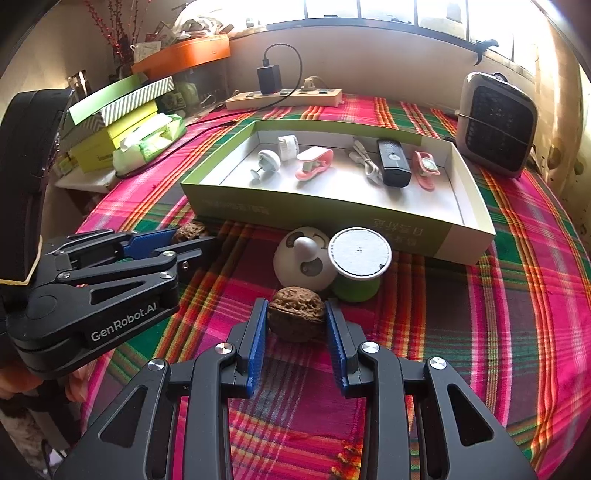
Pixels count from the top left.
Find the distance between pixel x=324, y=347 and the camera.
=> 0.115 m
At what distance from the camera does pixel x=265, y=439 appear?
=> 0.084 m
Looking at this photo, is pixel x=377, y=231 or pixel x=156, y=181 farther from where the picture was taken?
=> Pixel x=156, y=181
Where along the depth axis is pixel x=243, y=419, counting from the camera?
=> 0.092 m
